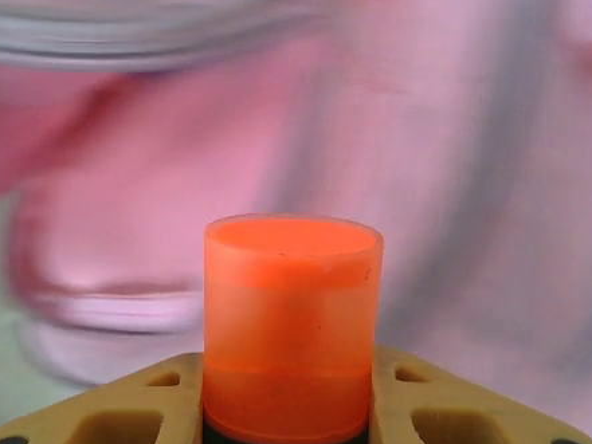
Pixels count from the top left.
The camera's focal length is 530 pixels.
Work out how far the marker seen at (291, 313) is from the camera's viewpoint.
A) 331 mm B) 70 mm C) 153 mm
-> B
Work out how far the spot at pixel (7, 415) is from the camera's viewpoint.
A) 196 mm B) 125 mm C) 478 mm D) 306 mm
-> C
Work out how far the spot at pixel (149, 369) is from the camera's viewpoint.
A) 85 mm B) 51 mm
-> A
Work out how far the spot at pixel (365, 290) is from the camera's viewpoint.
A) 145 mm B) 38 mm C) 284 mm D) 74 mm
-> D
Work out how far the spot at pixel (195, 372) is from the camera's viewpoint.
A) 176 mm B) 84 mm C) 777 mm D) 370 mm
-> B
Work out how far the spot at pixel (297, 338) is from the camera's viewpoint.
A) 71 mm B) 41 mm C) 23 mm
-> A
